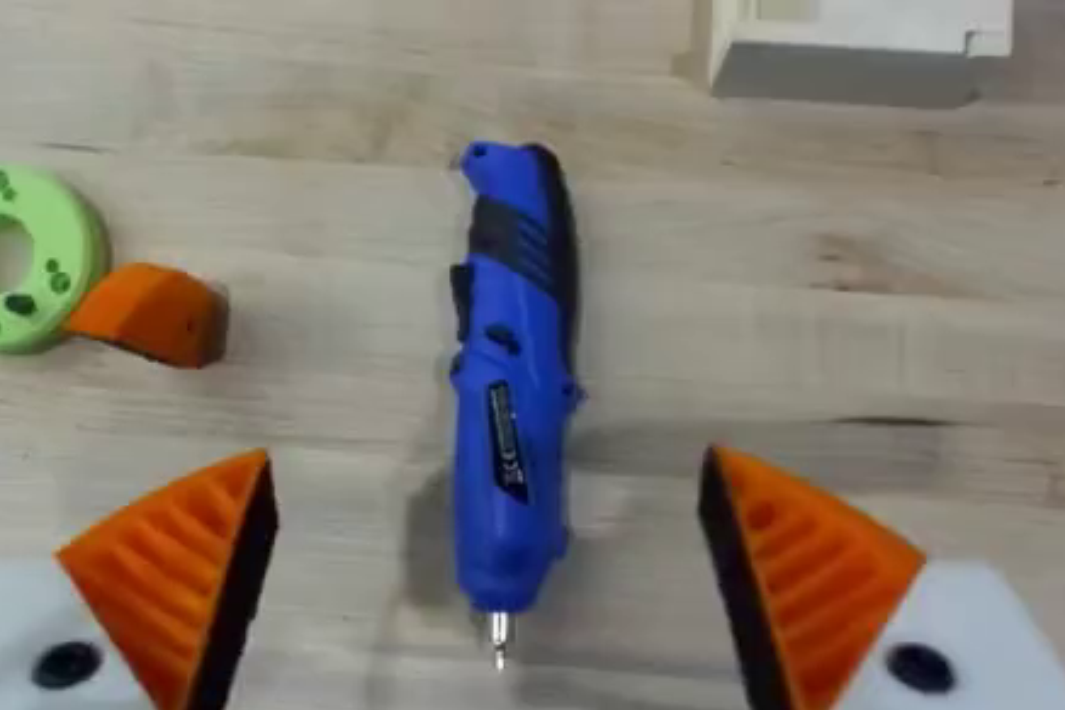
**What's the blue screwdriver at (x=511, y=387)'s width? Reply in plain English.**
roughly 5 cm

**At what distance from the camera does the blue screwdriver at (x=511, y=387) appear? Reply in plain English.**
The depth is 37 cm.

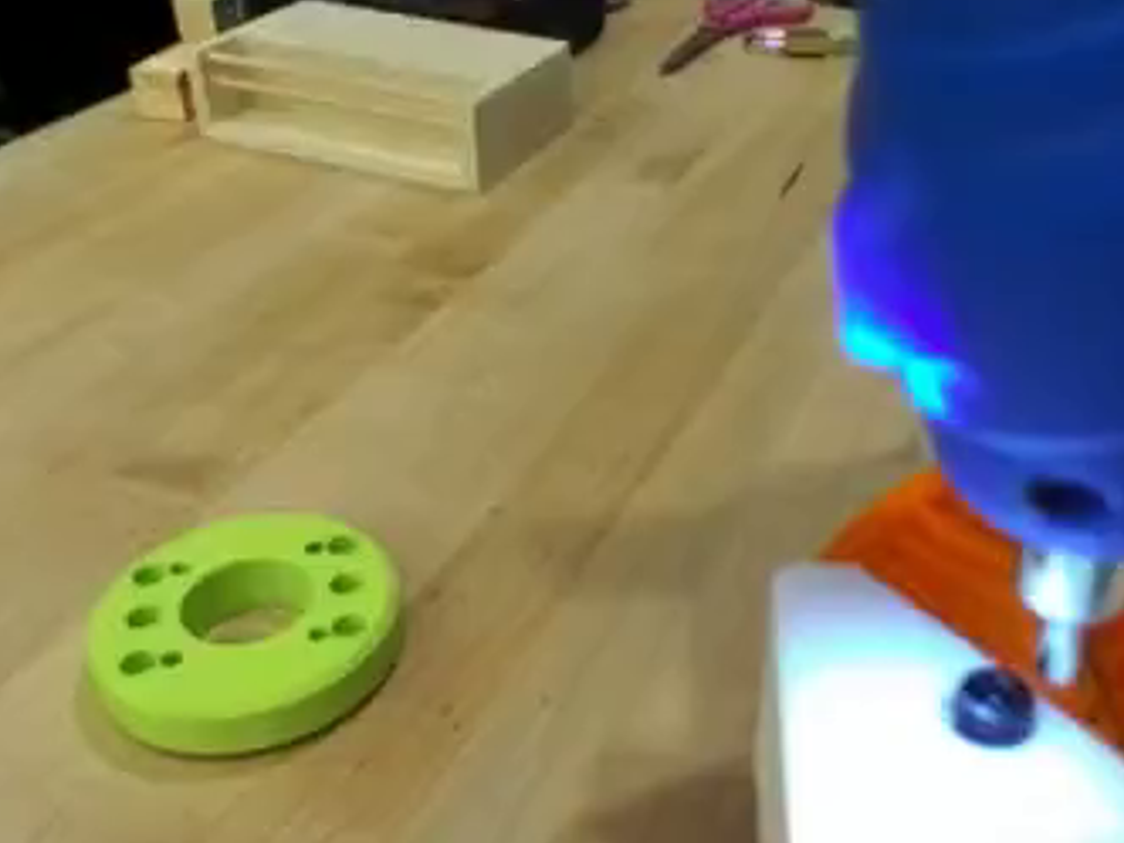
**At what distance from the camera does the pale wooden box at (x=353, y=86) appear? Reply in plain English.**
The depth is 68 cm.

